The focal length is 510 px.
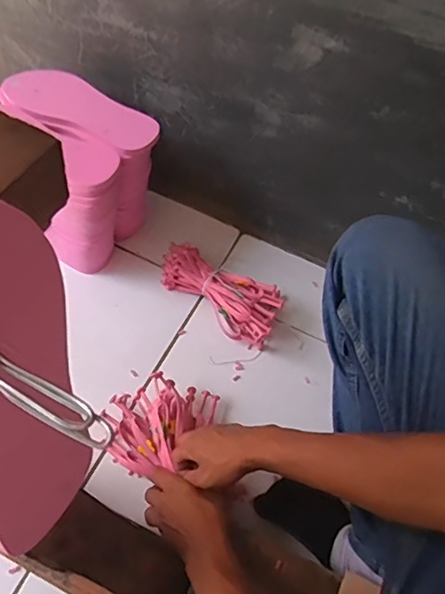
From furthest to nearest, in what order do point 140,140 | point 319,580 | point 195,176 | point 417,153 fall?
point 195,176 > point 140,140 > point 417,153 > point 319,580

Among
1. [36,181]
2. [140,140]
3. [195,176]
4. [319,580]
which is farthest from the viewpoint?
[195,176]

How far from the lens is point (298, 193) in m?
0.792

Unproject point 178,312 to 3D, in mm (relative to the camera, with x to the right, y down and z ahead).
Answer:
(-70, 25, 820)

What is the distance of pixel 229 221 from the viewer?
90.7cm

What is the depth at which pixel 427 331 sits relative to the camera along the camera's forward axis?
458 mm

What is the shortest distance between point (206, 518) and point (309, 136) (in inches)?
19.81

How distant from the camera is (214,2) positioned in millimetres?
629

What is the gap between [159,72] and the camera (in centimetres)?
74.4

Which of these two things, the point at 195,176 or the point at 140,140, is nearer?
the point at 140,140

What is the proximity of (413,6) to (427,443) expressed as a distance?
0.433 meters

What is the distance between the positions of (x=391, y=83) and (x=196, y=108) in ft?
0.947

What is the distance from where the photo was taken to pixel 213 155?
2.666ft

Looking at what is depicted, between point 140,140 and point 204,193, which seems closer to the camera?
point 140,140

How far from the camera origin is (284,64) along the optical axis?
0.648 meters

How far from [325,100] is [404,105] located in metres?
0.099

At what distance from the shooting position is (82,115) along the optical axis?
0.727 m

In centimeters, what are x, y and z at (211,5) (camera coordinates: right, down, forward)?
(-1.4, -36.0, 63.4)

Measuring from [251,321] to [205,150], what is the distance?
28.2 centimetres

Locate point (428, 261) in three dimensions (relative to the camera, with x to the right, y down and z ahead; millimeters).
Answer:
(189, -33, 470)

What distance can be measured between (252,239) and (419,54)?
1.370 ft

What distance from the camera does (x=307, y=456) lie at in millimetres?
490

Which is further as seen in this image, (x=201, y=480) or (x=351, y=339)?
(x=201, y=480)
